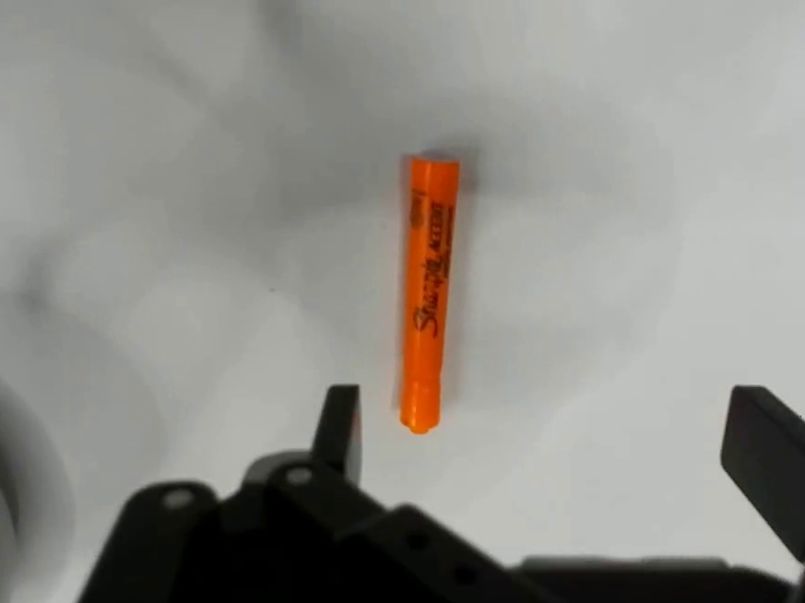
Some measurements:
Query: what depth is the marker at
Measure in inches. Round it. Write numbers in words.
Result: ten inches
